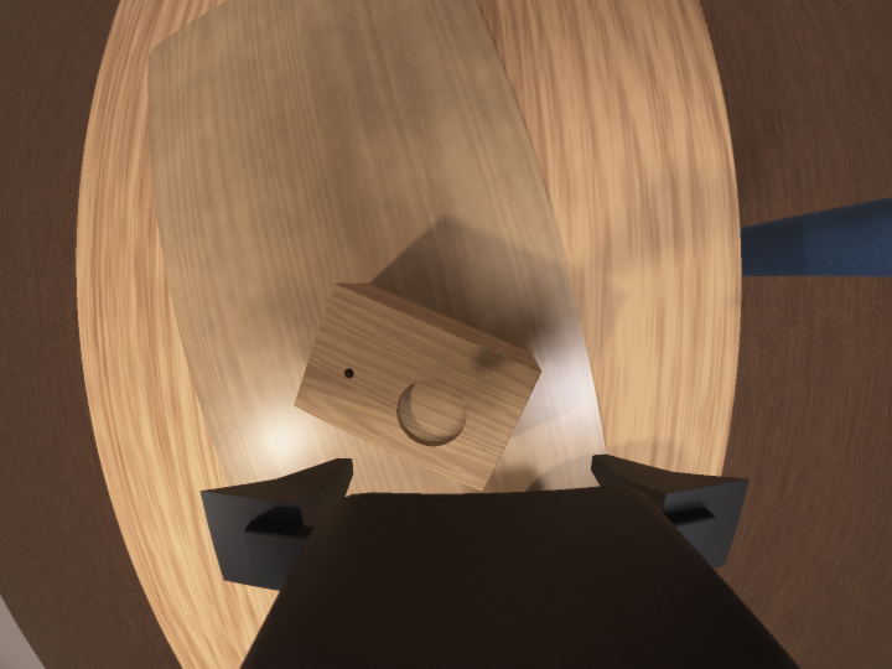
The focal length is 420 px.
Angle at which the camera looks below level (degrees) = 81
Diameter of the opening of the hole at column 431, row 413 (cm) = 3
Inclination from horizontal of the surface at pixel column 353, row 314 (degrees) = 0
